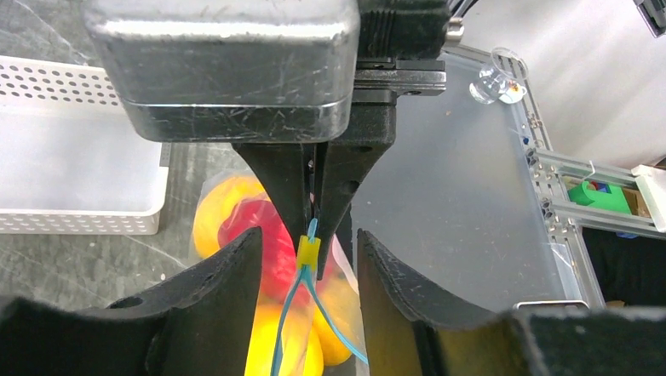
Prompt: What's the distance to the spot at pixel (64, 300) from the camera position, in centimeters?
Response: 40.7 cm.

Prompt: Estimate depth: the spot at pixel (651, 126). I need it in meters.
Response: 1.520 m.

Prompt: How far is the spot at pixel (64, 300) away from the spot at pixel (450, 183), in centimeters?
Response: 60.0 cm.

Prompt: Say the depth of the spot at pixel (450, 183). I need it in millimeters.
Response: 672 mm.

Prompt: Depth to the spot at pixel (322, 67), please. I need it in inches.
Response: 2.4 in.

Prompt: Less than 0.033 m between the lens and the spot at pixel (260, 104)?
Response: Nope.

